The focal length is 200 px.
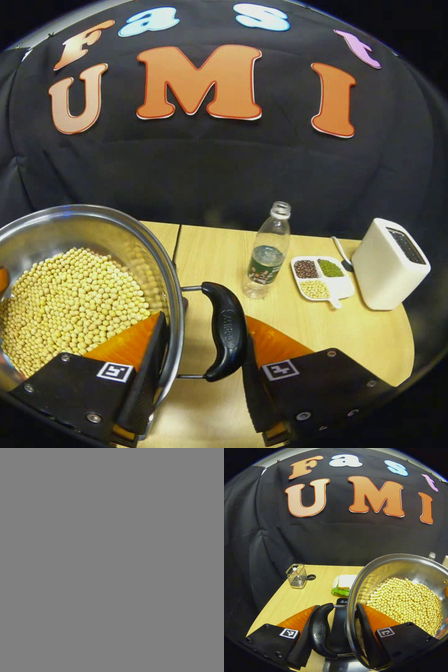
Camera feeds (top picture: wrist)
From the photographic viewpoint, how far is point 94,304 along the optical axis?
0.500 feet

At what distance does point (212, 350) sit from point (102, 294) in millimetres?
231

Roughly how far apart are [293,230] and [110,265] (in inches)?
25.93

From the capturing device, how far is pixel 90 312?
14.3cm

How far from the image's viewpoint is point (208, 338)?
30.8cm

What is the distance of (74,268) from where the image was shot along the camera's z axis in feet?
0.593

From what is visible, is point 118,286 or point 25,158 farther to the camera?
point 25,158

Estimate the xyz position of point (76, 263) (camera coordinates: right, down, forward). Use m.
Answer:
(-0.166, 0.048, 0.185)

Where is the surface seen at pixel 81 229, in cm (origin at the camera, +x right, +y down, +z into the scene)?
(-15.8, 0.3, 19.0)

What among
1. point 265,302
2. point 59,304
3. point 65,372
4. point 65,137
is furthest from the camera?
point 65,137

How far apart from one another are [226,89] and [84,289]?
61.6 centimetres

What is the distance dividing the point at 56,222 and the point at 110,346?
18.6cm

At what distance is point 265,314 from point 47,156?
3.124 feet

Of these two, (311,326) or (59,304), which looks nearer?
(59,304)

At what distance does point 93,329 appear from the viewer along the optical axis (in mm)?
131

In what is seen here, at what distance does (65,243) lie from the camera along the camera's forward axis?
192mm

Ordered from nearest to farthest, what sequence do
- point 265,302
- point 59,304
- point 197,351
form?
point 59,304 → point 197,351 → point 265,302

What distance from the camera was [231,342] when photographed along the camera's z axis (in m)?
0.097

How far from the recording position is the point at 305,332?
318 millimetres

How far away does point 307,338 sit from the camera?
0.307 meters

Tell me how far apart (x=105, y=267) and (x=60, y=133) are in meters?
0.752

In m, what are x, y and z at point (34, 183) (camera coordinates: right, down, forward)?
(-0.765, -0.224, 0.564)

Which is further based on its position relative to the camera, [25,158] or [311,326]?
[25,158]
